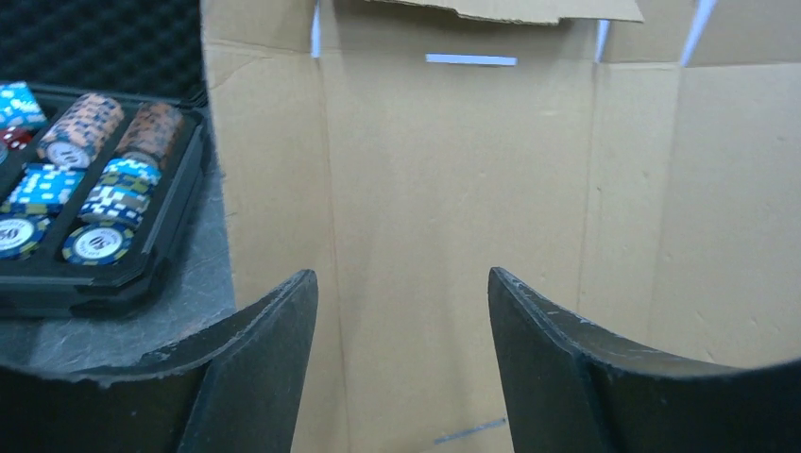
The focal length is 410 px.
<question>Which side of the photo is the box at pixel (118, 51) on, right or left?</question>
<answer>left</answer>
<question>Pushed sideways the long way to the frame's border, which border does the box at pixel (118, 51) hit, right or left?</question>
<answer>right</answer>
